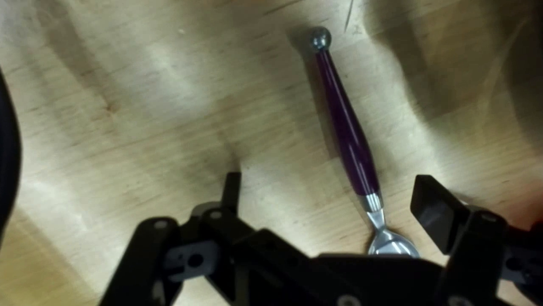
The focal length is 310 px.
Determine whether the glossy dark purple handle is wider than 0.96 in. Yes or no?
no

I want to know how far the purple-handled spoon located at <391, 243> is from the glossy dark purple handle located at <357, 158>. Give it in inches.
2.4 in

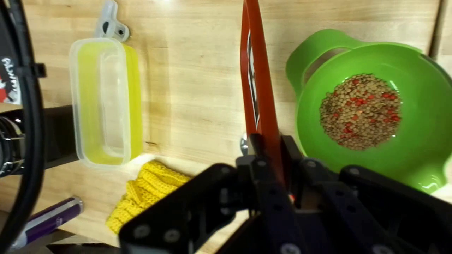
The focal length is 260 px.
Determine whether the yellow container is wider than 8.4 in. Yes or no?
no

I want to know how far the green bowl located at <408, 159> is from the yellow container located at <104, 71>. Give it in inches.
21.6 in

